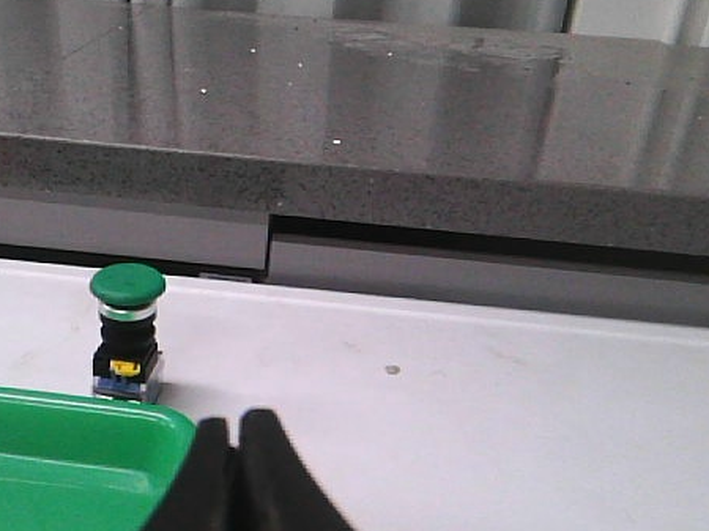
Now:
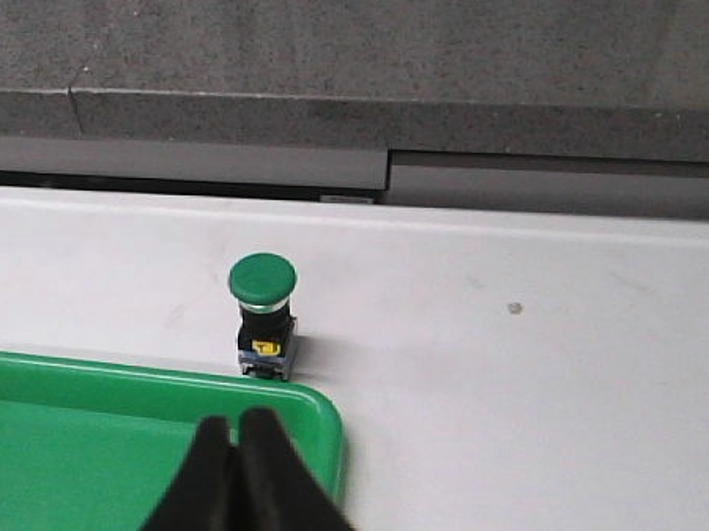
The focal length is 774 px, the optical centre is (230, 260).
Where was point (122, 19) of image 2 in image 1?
[12, 93]
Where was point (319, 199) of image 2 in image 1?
[196, 275]
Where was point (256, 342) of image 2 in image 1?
[114, 362]
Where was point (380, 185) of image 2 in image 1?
[259, 264]
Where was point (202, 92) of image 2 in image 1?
[85, 140]
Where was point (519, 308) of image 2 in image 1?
[396, 370]
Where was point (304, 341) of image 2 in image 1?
[169, 386]
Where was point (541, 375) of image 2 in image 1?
[421, 427]
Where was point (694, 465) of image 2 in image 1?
[586, 511]
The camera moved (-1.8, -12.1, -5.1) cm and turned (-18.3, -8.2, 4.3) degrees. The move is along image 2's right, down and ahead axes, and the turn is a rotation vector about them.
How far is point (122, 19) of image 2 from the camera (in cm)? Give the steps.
Same point in image 1: (12, 93)
Lens distortion: small
Corrected for the turn = (12, 93) rotated by (18.3, 8.2, -4.3) degrees = (86, -169)
Parallax in y = -169 − 19 = -188 px
Pixels from centre = -169 − 260 = -429 px
Depth = (focal length × move down − pixels from centre × move ahead) / parallax = (774 × (-12.1) − (-429) × (-5.1)) / (-188) = (-9365.4 − 2187.9) / (-188) = -11553.3 / (-188) = 61.5 cm
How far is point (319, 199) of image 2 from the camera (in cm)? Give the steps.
Same point in image 1: (196, 275)
Lens distortion: small
Corrected for the turn = (196, 275) rotated by (18.3, 8.2, -4.3) degrees = (301, 18)
Parallax in y = 18 − 199 = -181 px
Pixels from centre = 18 − 260 = -242 px
Depth = (focal length × move down − pixels from centre × move ahead) / parallax = (774 × (-12.1) − (-242) × (-5.1)) / (-181) = (-9365.4 − 1234.2) / (-181) = -10599.6 / (-181) = 58.6 cm
